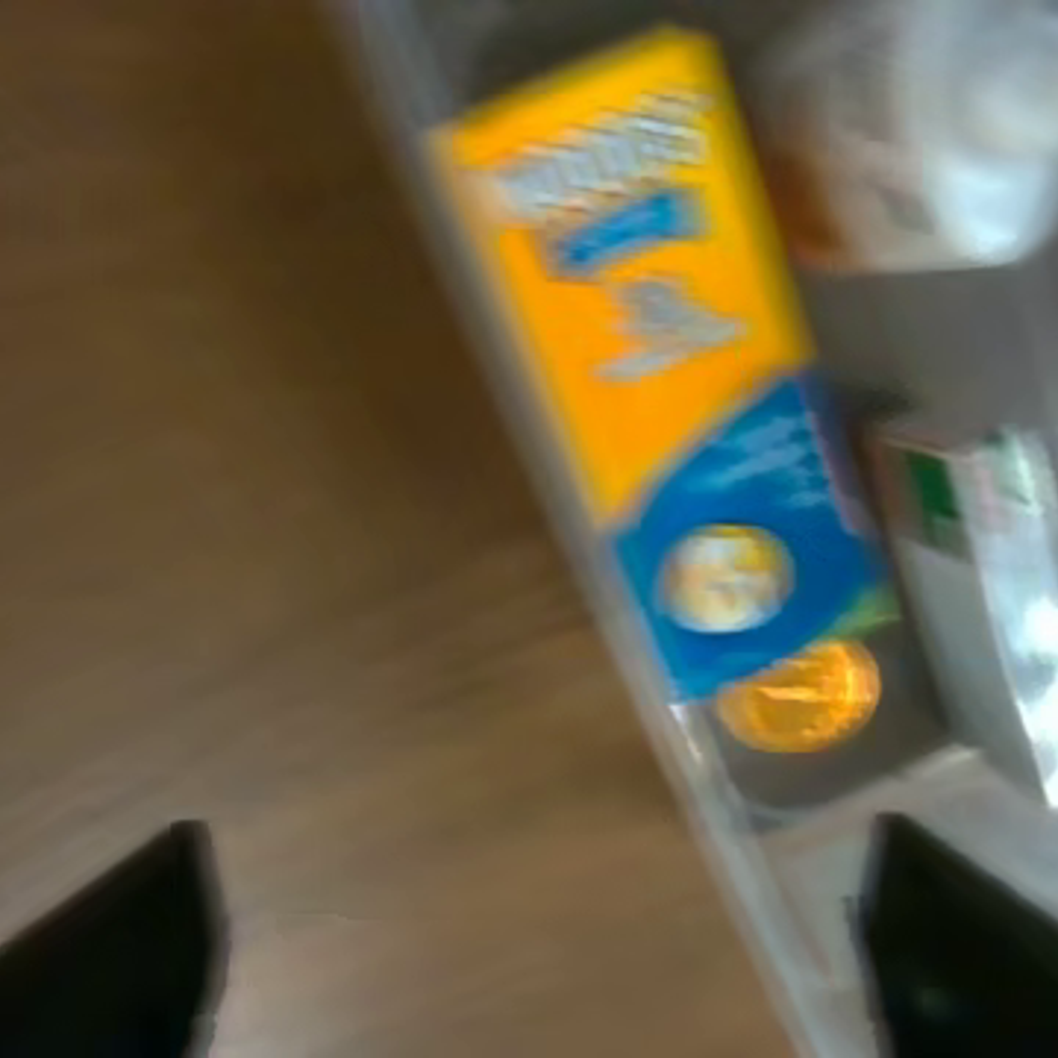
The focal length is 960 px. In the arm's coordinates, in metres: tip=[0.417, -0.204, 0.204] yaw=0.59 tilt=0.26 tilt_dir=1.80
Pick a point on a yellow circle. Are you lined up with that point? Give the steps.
Yellow circle: at (797, 706)
Spot straight below the gripper: (484, 496)
Error right in the image ≈ 0.088 m
Error up in the image ≈ -0.053 m
Image right, in the arm's axes = (cos(yaw), sin(yaw)) = (cos(0.59), sin(0.59)) = (0.831, 0.556)
Image up, in the arm's axes = (-sin(yaw), cos(yaw)) = (-0.556, 0.831)
Move = error right × image right + error up × image up = 0.088 × (0.831, 0.556) + (-0.053) × (-0.556, 0.831) = (0.103, 0.005) m
Target = tip + move = (0.417, -0.204) + (0.103, 0.005) = (0.520, -0.199) m
Length of the move = √(0.103² + 0.005²) = 0.103 m
Lined up (within 0.02 m)? 0.103 ≥ 0.02, so no
